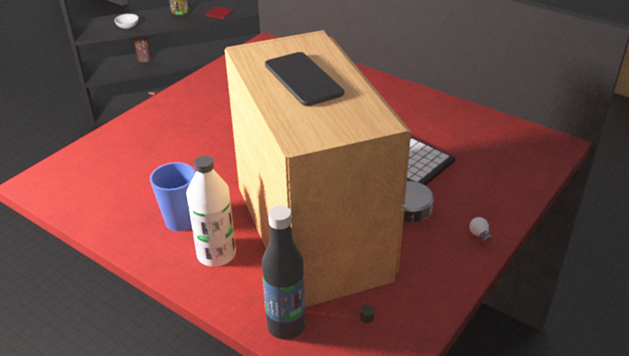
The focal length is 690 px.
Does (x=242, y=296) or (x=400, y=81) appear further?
(x=400, y=81)

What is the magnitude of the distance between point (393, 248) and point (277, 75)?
326 mm

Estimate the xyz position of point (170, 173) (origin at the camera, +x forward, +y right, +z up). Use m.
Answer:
(1.238, -0.258, 0.007)

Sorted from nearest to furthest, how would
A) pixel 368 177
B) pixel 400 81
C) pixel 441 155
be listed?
1. pixel 368 177
2. pixel 441 155
3. pixel 400 81

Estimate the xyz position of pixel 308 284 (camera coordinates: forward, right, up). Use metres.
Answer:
(1.071, -0.010, -0.165)

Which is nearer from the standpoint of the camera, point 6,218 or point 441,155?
point 441,155

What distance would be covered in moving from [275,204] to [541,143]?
67.8 cm

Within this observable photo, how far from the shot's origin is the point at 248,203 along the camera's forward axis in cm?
128.1

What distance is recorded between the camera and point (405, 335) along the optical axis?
3.456ft

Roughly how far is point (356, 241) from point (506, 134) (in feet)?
1.890

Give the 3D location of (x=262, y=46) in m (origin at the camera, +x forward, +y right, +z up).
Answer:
(1.158, -0.087, 0.221)

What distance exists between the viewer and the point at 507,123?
4.933ft

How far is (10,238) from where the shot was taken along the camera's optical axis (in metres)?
2.121

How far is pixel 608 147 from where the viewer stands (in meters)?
2.450

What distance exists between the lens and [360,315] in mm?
1076

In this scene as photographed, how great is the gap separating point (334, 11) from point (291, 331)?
907mm

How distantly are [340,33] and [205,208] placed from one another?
771 millimetres

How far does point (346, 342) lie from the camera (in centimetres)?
104.5

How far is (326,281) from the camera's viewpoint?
3.550ft

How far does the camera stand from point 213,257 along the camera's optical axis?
116.2 centimetres

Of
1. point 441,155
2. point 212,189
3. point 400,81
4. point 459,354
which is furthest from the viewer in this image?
point 459,354

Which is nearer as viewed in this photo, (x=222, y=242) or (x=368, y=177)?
(x=368, y=177)

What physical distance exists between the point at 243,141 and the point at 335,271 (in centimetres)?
28.0
